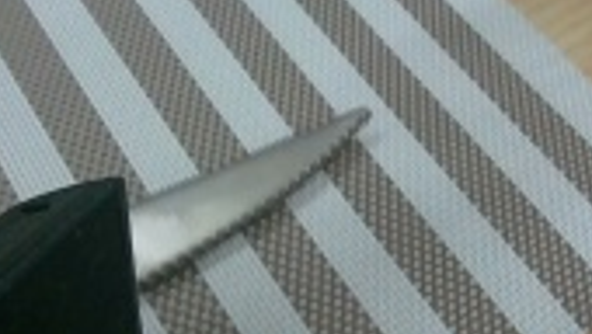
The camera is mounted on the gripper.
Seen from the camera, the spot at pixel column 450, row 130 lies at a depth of 0.175 m.
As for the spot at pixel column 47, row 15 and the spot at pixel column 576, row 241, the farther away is the spot at pixel column 47, row 15.
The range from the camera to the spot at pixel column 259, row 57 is 0.189 m.
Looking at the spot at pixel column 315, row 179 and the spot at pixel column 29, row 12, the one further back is the spot at pixel column 29, row 12.
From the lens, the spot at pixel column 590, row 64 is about 0.187 m away.
